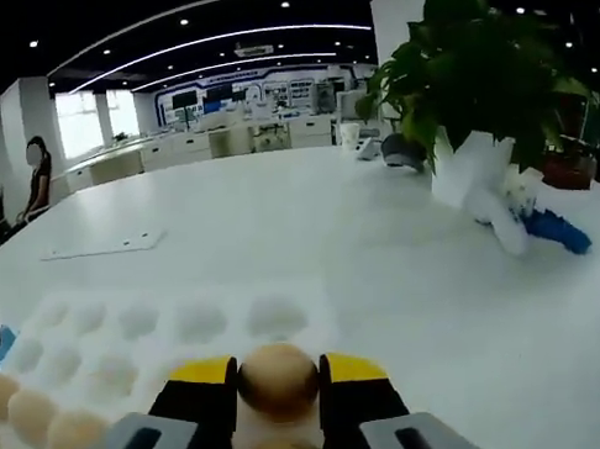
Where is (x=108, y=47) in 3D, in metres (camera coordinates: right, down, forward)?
(-3.266, -3.220, 2.828)

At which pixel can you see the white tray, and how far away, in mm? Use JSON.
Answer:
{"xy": [203, 321], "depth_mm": 161}

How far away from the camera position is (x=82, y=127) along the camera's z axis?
153.81 inches

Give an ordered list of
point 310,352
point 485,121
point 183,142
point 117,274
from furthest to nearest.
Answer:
1. point 183,142
2. point 117,274
3. point 485,121
4. point 310,352

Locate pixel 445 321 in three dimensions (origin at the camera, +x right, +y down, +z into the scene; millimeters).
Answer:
(121, 77, 180)

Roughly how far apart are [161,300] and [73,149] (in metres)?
5.964

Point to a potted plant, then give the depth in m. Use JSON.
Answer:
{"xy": [474, 77], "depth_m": 0.204}

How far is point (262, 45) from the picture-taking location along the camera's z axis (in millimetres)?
5174

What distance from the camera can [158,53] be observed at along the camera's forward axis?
3.827 meters

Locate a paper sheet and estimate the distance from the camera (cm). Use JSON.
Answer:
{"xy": [101, 247], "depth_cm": 34.2}

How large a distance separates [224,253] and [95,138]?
6.483 m

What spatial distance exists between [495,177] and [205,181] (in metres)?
0.611

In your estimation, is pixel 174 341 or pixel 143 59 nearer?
pixel 174 341

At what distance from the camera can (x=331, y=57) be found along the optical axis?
5.529 m

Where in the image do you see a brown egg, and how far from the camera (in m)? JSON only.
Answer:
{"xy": [279, 386], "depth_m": 0.089}

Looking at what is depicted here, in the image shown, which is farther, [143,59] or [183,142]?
[143,59]

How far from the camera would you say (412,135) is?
0.310m

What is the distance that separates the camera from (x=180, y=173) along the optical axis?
0.755m

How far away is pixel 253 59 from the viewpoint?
5383mm

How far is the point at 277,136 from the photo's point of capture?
5.448 m

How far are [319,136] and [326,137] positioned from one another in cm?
7.3
